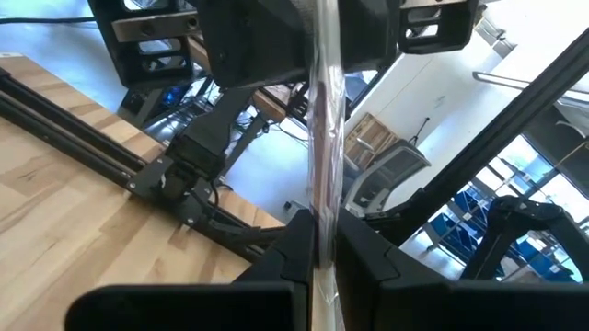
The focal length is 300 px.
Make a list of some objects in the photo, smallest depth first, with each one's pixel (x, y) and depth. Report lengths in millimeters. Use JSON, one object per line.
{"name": "gray office chair", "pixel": [367, 191], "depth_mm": 2373}
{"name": "blue chair", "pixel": [539, 262], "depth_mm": 4480}
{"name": "wooden crate", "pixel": [369, 129], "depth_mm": 4928}

